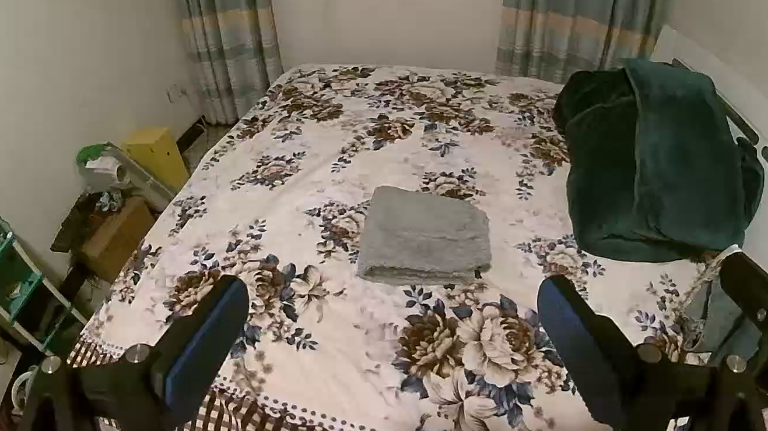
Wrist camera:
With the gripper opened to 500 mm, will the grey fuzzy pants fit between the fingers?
Yes
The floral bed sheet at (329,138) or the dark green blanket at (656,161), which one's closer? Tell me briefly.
The dark green blanket is closest.
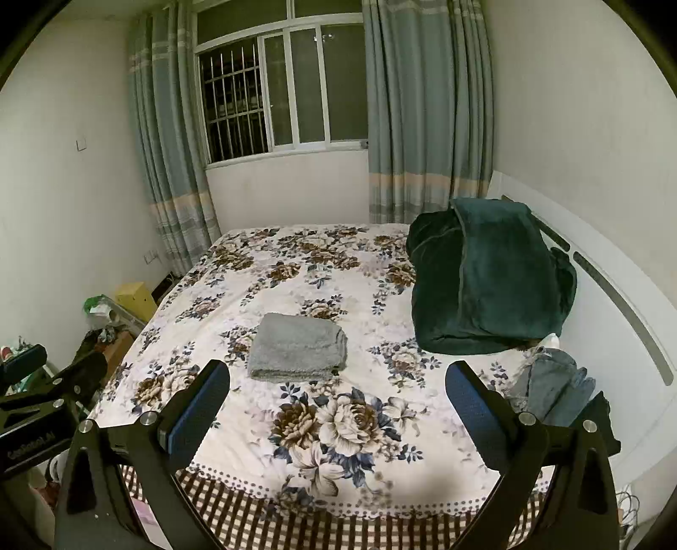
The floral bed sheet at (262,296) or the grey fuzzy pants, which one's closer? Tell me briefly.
The grey fuzzy pants are closest.
